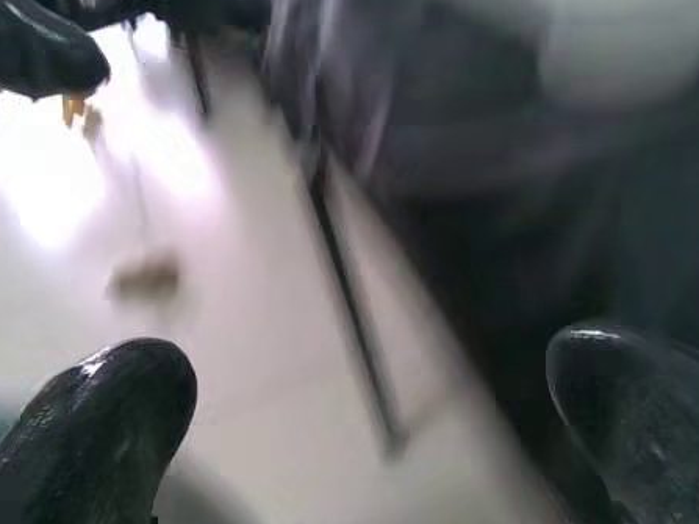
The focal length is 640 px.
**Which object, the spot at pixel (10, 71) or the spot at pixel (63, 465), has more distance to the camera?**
spot at pixel (10, 71)

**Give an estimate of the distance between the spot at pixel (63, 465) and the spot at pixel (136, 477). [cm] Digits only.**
1.5

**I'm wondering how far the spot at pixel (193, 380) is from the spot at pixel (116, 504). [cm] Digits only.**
3.2

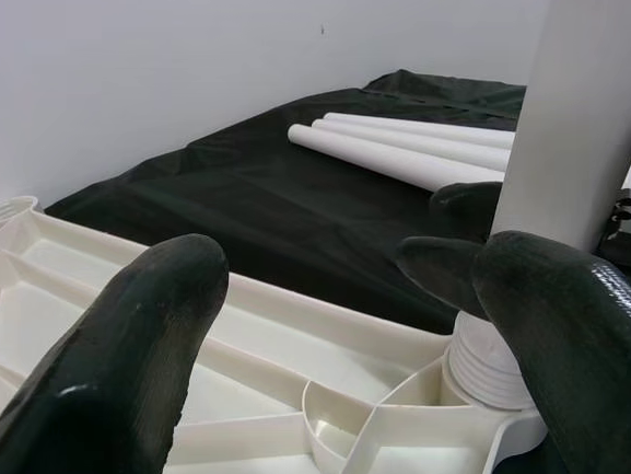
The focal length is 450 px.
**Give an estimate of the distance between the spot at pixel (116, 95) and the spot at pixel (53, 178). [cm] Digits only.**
11.7

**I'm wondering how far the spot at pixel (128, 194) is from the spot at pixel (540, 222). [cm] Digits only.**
42.2

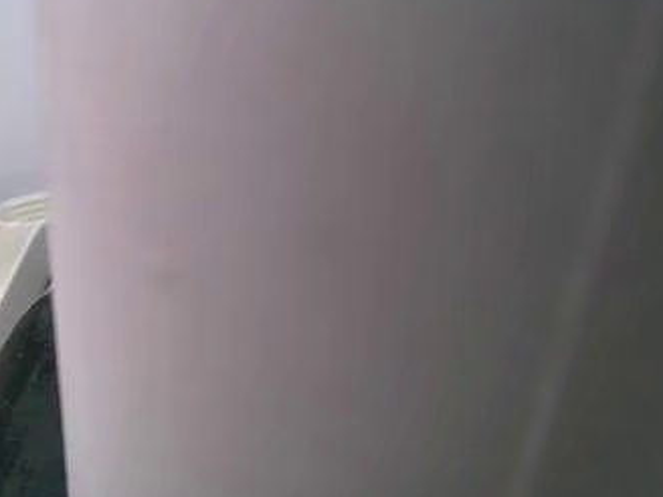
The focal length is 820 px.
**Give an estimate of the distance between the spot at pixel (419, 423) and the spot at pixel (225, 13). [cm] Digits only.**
3.0

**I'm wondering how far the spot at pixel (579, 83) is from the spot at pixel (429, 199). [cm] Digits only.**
1.1

